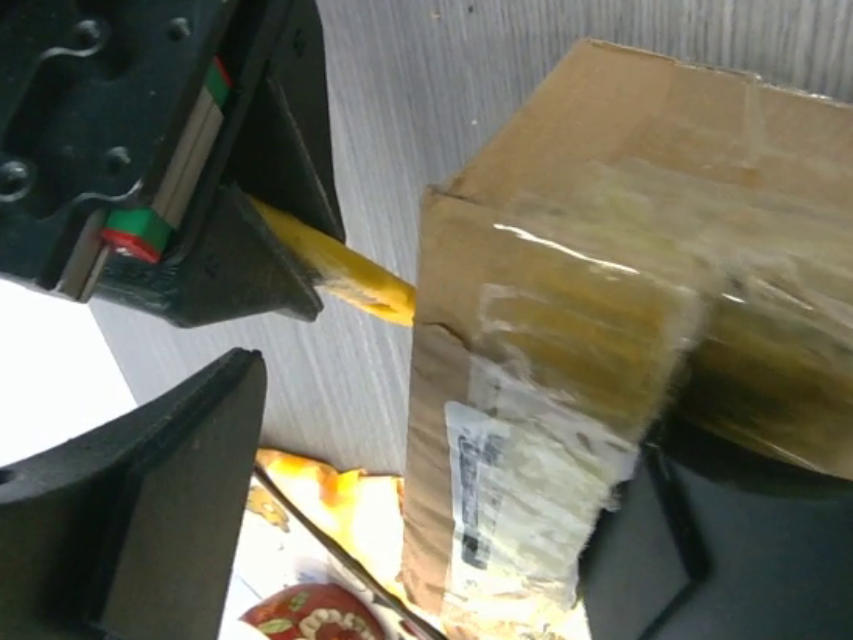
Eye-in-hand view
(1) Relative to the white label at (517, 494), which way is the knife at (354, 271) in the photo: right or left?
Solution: left
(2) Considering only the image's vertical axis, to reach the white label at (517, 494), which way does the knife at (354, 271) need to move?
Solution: down
